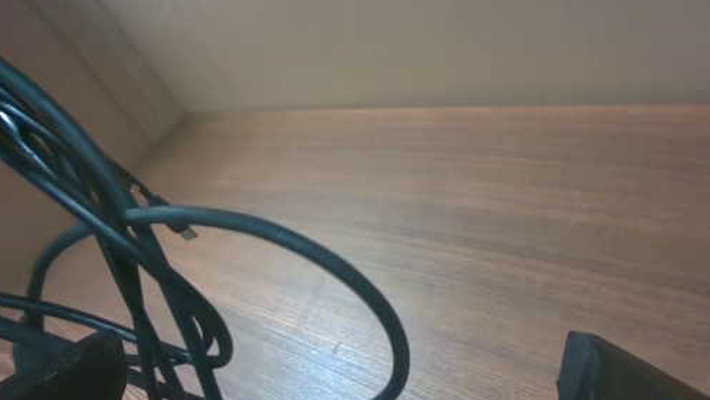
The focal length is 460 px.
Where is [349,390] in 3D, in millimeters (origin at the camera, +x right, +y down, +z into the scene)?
(-5, 174, 425)

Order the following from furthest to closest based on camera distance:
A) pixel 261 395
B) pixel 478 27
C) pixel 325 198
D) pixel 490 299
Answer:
pixel 325 198 > pixel 478 27 > pixel 261 395 > pixel 490 299

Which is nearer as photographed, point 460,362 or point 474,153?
point 460,362

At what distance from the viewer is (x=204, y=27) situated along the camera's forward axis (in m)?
0.82

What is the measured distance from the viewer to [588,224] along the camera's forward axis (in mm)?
441

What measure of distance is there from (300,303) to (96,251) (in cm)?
48.2

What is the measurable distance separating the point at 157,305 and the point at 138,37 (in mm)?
606

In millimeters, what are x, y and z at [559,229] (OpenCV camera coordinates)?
(198, 29, 449)

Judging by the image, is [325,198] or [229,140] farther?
[229,140]

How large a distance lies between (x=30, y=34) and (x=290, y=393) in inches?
32.74

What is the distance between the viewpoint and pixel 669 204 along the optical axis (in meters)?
0.42

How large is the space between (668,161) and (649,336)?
0.628 ft

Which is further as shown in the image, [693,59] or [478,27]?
[478,27]

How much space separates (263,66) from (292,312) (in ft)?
1.57

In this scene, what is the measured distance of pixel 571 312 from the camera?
390 mm

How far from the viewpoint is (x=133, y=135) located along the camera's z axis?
0.99 meters

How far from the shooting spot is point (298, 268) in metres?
0.56

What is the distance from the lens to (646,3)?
45.2 cm

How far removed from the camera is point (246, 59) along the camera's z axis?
826 millimetres

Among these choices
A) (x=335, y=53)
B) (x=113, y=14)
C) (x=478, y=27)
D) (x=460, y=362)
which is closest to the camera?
(x=460, y=362)

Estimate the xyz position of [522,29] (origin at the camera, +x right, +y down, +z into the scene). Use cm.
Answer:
(19.6, -20.0, 53.4)

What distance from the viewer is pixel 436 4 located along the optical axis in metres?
0.56

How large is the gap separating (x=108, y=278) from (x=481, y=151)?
1.954 ft
